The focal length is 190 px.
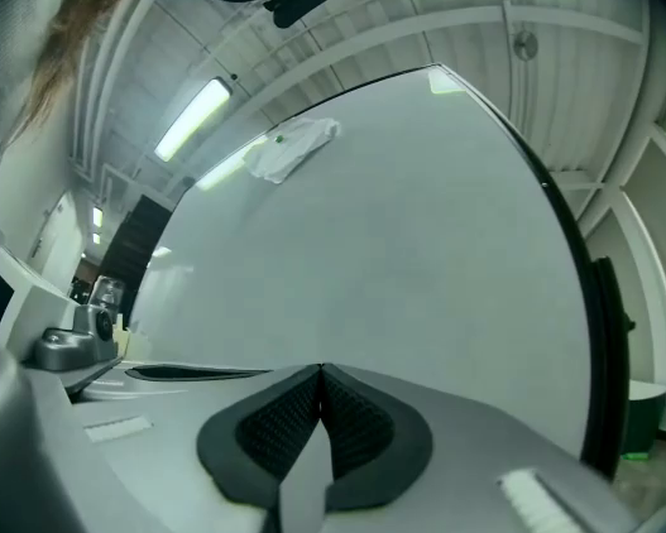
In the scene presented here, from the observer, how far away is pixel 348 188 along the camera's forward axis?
230 mm

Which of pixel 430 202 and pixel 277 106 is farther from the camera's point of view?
pixel 277 106

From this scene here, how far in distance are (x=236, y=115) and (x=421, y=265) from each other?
1.76 metres

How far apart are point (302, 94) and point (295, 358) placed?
1.72 metres

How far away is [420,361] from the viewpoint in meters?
0.12

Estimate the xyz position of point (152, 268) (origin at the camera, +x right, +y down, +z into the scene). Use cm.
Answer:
(-67.1, 0.3, 54.4)

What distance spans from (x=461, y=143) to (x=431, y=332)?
22.0 cm

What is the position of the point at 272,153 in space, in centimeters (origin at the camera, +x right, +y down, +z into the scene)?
(-13.9, -26.5, 39.7)

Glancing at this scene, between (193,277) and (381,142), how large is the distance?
0.41 metres

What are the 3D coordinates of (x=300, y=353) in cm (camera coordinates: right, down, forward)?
(-3.0, 8.1, 16.6)

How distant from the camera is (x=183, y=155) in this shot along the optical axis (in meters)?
1.51

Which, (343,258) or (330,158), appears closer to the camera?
(343,258)

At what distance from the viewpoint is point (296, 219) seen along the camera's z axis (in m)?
0.25

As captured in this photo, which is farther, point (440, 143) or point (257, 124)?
point (257, 124)

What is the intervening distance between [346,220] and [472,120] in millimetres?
226

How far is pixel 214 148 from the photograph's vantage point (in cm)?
149.9

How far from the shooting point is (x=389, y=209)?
0.625 feet

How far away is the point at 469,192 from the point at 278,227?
0.765ft

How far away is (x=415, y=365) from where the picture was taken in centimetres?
12.0

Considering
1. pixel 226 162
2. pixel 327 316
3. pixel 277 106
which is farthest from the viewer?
pixel 277 106

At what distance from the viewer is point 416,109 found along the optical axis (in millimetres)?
246

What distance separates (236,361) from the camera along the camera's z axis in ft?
0.63

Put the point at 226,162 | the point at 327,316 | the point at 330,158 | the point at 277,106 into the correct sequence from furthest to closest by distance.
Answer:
the point at 277,106, the point at 226,162, the point at 330,158, the point at 327,316
